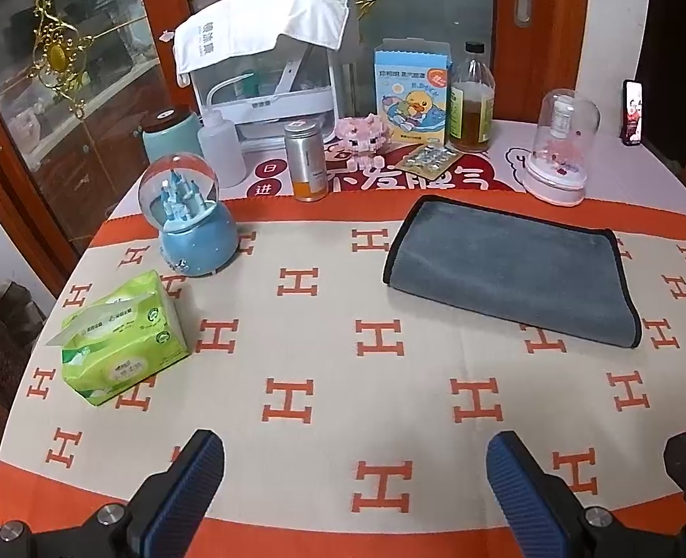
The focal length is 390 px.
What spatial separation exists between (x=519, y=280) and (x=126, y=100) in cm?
134.0

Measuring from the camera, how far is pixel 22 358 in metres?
1.144

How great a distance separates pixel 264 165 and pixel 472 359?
48.6 cm

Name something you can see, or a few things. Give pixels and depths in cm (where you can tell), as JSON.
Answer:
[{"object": "metal can", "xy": [308, 159], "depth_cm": 51.3}, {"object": "blue carton", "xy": [413, 90], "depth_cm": 59.4}, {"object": "green tissue pack", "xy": [124, 342], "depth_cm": 33.4}, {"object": "bottle", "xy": [471, 102], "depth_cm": 56.6}, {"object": "glass dome", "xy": [564, 150]}, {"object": "towel", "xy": [511, 269], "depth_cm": 41.9}]

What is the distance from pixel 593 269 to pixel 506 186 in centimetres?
20.6

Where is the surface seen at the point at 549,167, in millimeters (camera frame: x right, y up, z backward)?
(303, 176, -504)

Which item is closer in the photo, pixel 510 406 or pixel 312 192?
pixel 510 406

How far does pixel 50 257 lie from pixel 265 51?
1.114 meters

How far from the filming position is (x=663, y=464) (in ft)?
0.804

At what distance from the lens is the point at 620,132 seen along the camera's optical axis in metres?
0.708

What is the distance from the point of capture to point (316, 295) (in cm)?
42.8

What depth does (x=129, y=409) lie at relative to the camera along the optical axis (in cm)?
34.7

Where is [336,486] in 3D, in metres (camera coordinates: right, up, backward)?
(-0.006, -0.167, -0.283)

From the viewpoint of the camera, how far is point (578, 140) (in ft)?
1.509

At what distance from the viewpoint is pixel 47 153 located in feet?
3.019

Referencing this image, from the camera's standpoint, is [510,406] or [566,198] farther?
[566,198]

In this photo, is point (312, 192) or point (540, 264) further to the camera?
point (312, 192)

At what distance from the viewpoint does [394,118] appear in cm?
64.5
